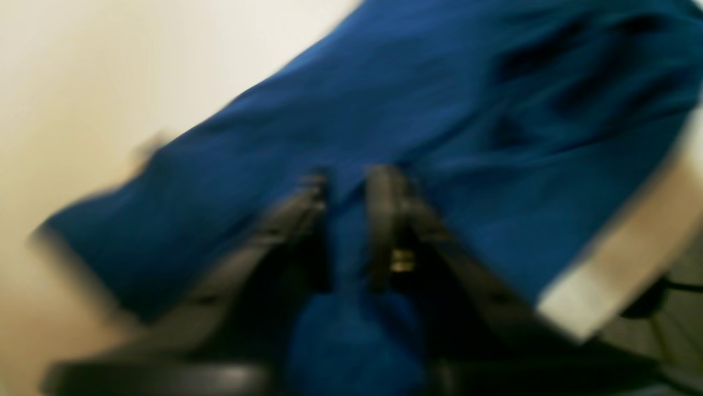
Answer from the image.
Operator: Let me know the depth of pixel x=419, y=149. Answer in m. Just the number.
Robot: 0.168
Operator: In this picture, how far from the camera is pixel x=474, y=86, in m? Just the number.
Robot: 0.173
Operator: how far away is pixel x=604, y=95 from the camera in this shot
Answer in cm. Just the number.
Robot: 17.3
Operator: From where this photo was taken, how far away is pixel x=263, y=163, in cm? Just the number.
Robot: 16.6
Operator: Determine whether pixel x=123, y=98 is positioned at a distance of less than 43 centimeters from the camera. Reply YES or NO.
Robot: YES
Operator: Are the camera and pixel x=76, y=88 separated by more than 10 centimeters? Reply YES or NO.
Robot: YES
